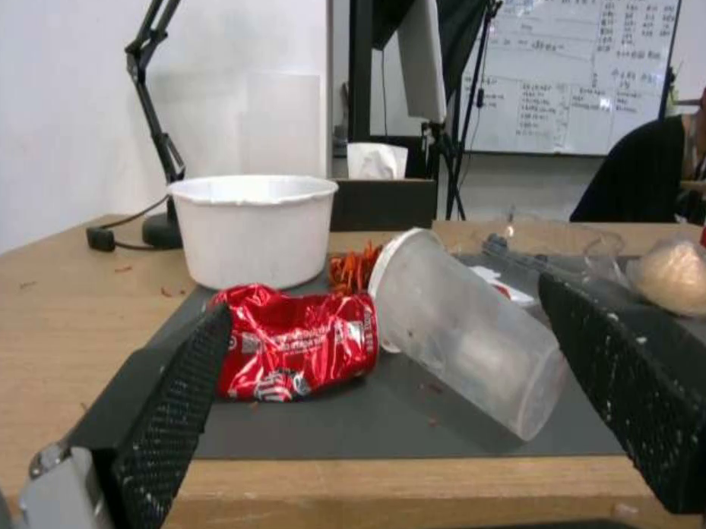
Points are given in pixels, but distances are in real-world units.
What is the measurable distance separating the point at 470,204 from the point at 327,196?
251.9 cm

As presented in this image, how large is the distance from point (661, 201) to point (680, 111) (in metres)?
1.508

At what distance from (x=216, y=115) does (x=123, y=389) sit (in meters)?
0.800

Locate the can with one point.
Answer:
[298,352]

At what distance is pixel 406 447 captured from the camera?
0.237 m

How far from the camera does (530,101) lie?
2.490 metres

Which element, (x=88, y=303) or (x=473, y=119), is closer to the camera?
(x=88, y=303)

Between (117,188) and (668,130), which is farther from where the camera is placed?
(668,130)

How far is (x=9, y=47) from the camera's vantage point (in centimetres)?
74.1

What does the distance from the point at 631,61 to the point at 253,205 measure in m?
3.008

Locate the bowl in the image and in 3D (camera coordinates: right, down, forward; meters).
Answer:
(252, 228), at (-0.113, -0.030, 0.416)

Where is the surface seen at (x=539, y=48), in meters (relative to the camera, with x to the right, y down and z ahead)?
(1.220, -1.061, 2.416)

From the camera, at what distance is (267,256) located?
0.435 meters

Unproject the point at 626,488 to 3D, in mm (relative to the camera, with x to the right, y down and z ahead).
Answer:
(156, 96, 210)

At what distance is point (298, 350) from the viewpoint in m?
0.279

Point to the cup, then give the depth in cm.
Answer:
[466, 335], 25.3 cm

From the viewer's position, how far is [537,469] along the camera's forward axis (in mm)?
222

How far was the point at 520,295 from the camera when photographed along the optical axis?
1.483 feet

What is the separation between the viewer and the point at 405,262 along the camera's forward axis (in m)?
0.301

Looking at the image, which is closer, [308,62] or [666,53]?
[308,62]
